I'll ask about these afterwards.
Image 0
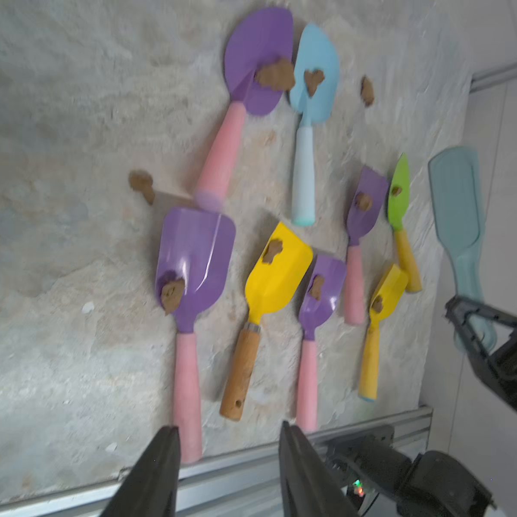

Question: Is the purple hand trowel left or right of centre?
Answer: right

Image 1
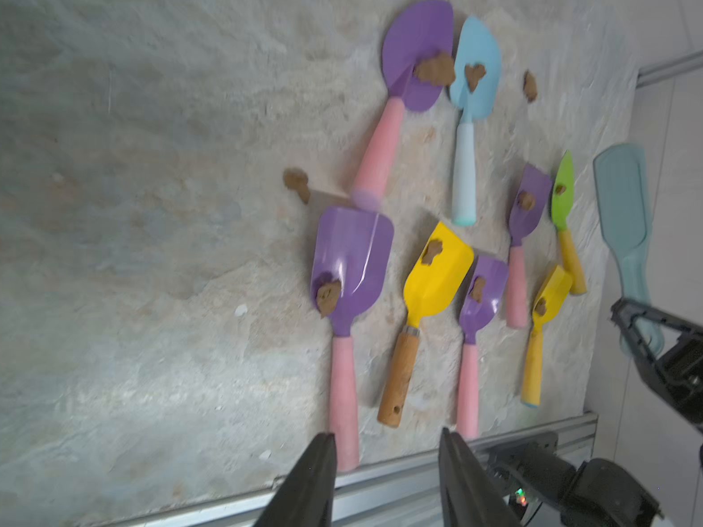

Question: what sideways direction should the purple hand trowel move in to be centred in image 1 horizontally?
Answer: left

